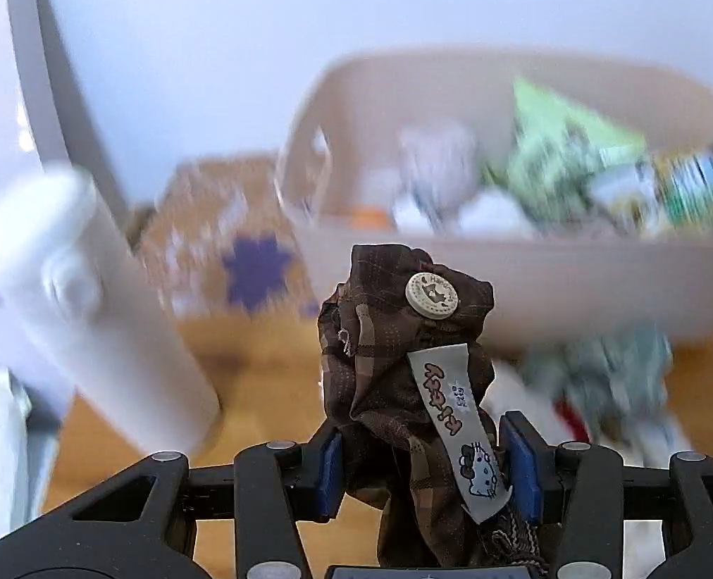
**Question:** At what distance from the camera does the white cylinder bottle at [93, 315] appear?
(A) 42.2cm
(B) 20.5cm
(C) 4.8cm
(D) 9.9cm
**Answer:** B

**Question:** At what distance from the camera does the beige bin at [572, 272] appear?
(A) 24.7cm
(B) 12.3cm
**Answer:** A

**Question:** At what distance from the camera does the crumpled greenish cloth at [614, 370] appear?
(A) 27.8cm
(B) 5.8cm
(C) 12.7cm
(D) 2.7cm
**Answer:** A

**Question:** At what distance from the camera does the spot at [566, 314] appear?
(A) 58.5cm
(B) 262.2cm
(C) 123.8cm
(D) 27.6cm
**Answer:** D

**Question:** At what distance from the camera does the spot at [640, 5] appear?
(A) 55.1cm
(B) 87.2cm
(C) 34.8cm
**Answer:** C

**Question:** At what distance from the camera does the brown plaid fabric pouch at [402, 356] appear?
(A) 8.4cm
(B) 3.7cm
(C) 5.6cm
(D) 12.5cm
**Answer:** D

